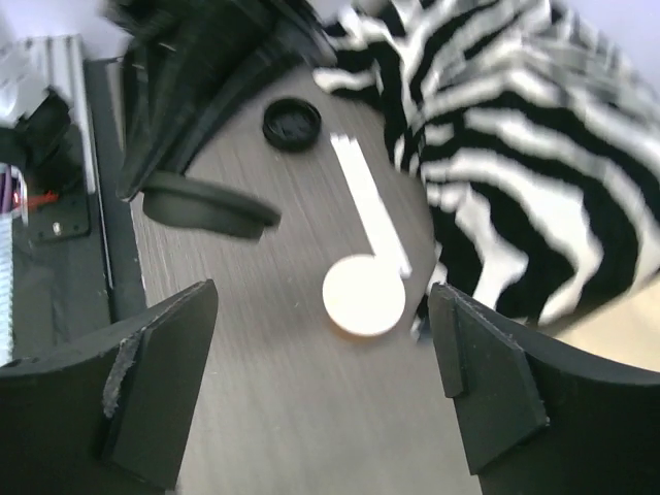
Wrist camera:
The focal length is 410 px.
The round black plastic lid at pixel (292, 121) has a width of 0.087 metres.
